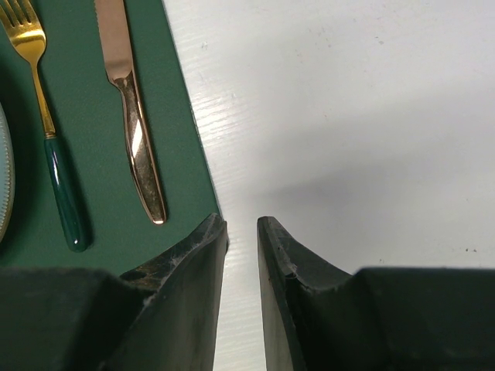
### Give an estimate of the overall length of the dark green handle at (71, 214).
8.1 cm

